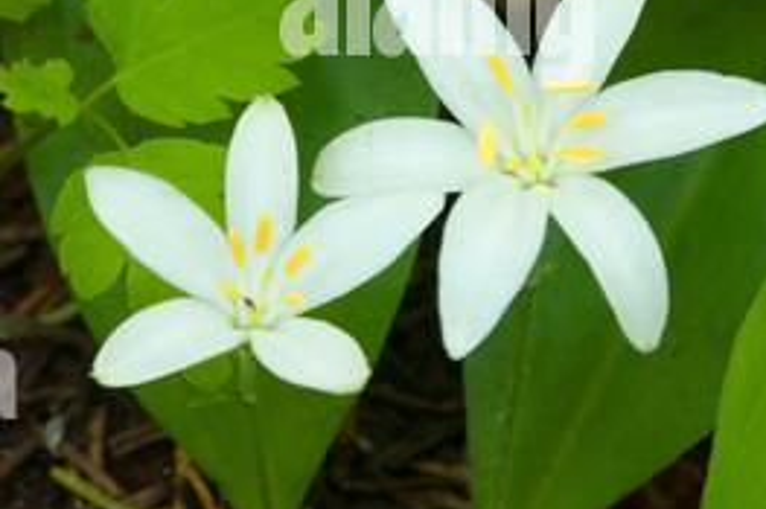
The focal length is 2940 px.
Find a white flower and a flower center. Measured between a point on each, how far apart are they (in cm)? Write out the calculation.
White flower: pixel (537, 143), depth ≈ 24.0 cm
Flower center: pixel (537, 135), depth ≈ 24.0 cm
Gap in the image plane ≈ 0.1 cm
Depth gap = 24.0 − 24.0 = 0.0 cm
Distance = √(gap in the image plane² + depth gap²) = √(0.1² + 0.0²) = 0.1 cm
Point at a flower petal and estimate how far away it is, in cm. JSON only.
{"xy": [680, 114], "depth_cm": 23.6}
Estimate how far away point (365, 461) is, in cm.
28.8
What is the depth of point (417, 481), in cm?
28.8
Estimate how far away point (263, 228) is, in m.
0.237
